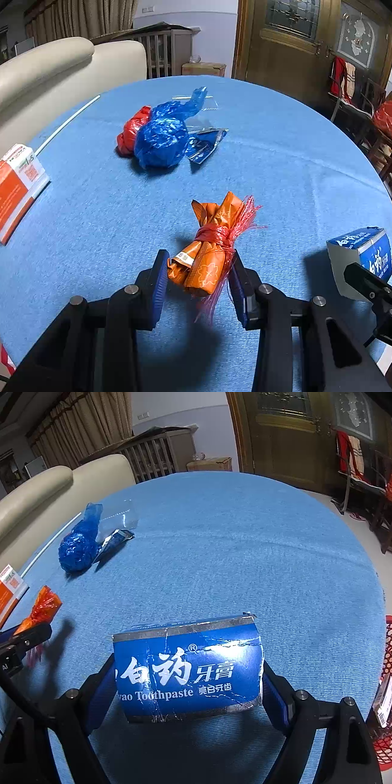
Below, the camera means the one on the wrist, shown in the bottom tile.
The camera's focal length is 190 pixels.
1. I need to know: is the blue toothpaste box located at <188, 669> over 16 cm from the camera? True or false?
false
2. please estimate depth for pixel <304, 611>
15 cm
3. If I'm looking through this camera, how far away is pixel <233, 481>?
41 cm
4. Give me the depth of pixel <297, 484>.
188 cm
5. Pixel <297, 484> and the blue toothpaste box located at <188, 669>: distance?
264 cm
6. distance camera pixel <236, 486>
38 cm
